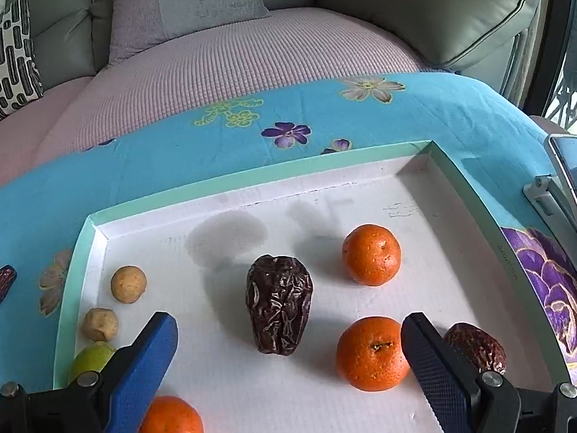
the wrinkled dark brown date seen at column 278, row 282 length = 52 millimetres
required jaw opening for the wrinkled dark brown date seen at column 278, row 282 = 34 millimetres
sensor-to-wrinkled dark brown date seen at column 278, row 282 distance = 156 millimetres
